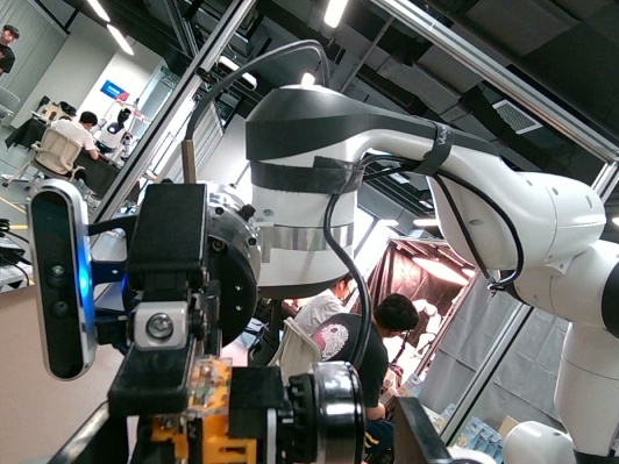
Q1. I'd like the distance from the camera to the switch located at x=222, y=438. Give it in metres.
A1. 0.143 metres

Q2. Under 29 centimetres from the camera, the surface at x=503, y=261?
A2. no

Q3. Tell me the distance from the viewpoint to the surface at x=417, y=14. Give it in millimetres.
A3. 1276 millimetres

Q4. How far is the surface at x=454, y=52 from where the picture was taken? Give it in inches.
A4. 50.3 inches

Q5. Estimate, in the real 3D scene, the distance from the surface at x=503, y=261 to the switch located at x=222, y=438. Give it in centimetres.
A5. 40.7 centimetres

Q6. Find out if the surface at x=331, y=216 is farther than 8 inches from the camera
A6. yes

